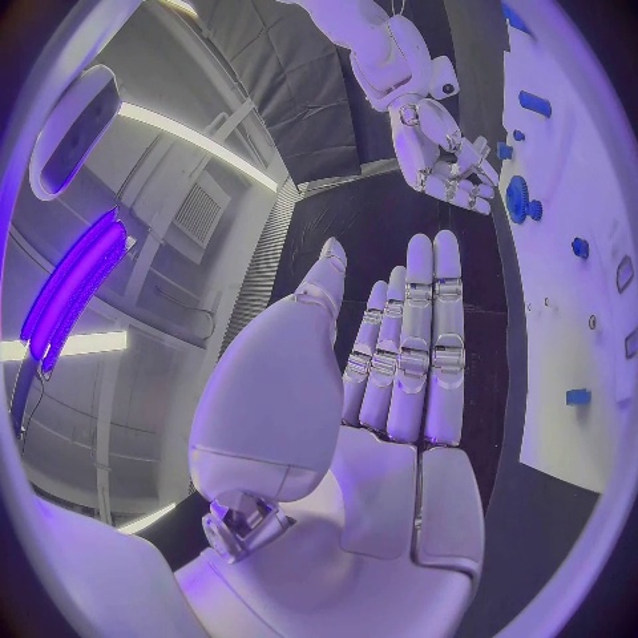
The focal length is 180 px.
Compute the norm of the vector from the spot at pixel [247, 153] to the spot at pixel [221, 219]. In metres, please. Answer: Looks like 0.86 meters.
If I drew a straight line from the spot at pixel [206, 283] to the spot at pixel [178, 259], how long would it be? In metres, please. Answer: Estimated: 0.44 meters.
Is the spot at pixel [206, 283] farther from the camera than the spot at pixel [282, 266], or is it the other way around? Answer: The spot at pixel [206, 283] sits farther back.
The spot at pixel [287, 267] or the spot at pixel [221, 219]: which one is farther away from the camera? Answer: the spot at pixel [221, 219]
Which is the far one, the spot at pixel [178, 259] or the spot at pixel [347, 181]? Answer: The farther one is the spot at pixel [178, 259].
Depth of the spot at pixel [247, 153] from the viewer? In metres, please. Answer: Approximately 2.05 meters.
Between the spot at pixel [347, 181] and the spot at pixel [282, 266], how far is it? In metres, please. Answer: Roughly 0.73 meters.
